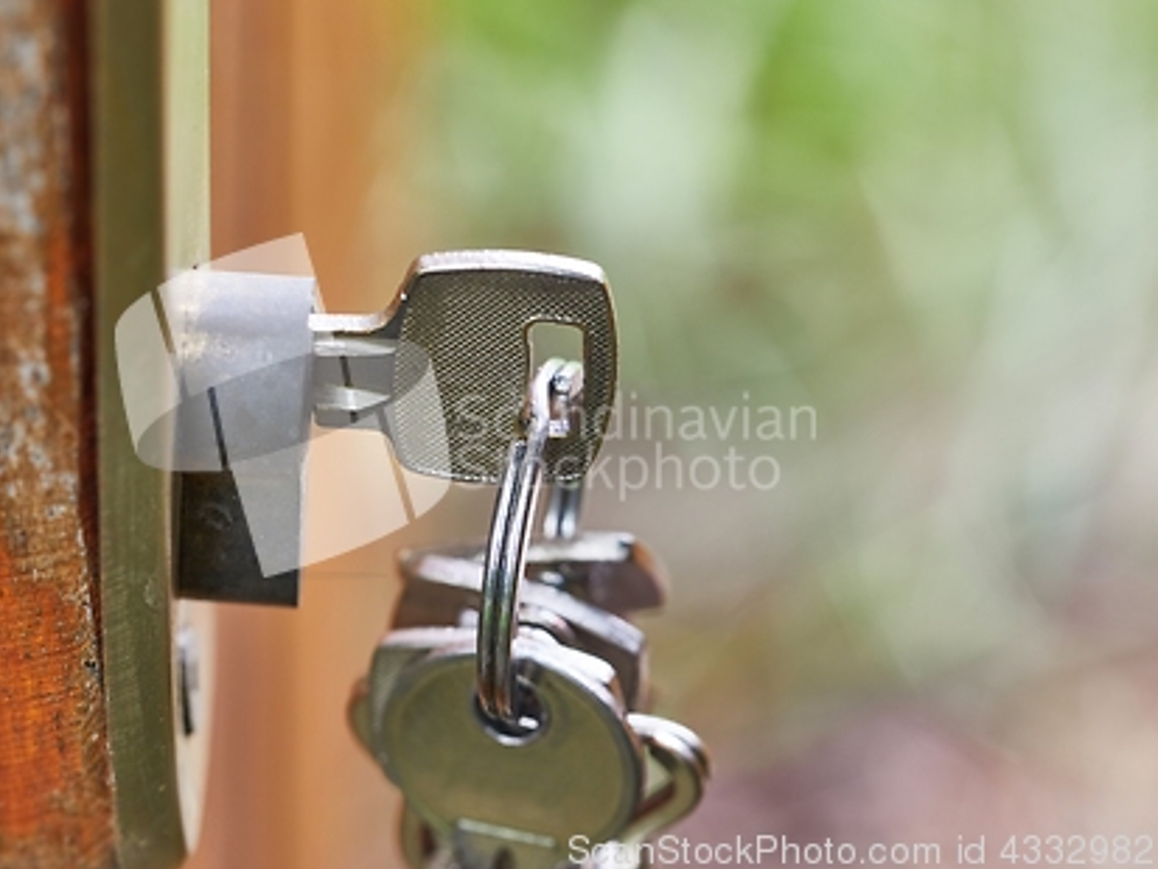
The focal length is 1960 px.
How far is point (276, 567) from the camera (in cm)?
16.8
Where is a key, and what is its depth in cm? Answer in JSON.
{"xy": [466, 360], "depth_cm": 16.4}
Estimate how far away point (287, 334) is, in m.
0.162
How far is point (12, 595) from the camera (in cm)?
15.3
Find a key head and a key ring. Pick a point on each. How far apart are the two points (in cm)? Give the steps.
Key head: at (508, 766), depth ~ 17.6 cm
Key ring: at (517, 536), depth ~ 16.3 cm
Offset in the image plane ~ 2.2 cm
Depth offset = 17.6 - 16.3 = 1.3 cm
Straight-line distance = sqrt(offset in the image plane**2 + depth offset**2) = sqrt(2.2**2 + 1.3**2) = 2.6 cm
